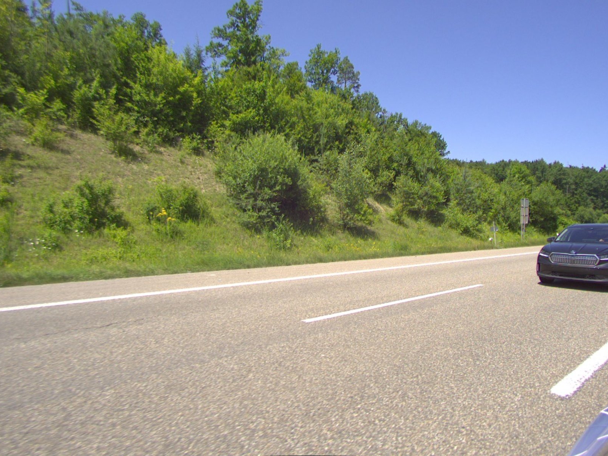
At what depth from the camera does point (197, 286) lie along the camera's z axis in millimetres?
9001

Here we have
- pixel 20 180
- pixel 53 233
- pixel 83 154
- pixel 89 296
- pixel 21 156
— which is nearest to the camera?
pixel 89 296

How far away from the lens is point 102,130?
2032cm

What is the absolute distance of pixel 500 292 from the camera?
27.6 ft

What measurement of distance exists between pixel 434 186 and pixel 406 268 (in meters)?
21.2

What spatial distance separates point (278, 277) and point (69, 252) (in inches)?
311

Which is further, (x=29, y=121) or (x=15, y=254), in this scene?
(x=29, y=121)

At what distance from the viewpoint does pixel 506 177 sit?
4238 cm

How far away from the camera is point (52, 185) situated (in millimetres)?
16016

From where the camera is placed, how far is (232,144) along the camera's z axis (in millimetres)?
22782

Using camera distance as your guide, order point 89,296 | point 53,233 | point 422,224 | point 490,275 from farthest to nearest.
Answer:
point 422,224 → point 53,233 → point 490,275 → point 89,296

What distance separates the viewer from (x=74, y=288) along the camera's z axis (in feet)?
28.5

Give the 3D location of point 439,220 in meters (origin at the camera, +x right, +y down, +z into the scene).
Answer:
(11.67, -0.60, 32.36)

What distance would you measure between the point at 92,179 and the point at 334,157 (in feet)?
53.0

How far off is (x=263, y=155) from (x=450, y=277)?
1212 centimetres

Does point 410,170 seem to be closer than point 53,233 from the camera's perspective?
No

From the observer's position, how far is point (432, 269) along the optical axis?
12.6m

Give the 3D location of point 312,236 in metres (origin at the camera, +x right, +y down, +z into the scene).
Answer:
(0.48, 0.48, 20.96)

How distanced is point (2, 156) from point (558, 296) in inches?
819

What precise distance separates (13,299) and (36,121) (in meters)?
14.2

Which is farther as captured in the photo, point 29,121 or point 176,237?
point 29,121

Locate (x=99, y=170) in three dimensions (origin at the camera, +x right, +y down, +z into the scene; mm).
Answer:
(-9714, -2621, 18088)

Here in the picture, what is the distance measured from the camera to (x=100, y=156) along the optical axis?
19.4 meters
